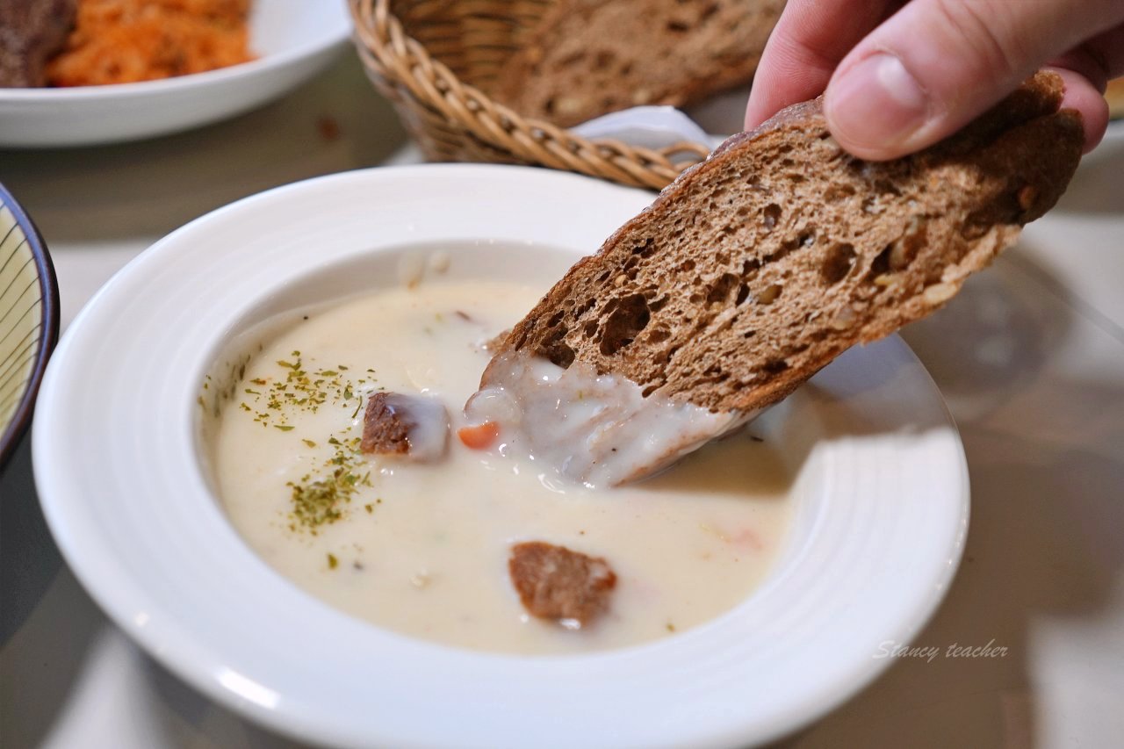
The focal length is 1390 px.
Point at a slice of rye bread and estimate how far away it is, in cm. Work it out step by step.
Pixel: (801, 253)
Edges: (504, 348), (1079, 140)
Size in pixels = √((1079 − 504)² + (348 − 140)²) = 611 px
Physical size ≈ 14.2 cm
Distance = focal length × physical size / size in pixels = 1390 × 14.2 / 611 = 32.3 cm
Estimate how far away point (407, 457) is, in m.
0.336
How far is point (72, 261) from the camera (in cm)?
42.0
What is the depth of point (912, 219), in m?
0.303
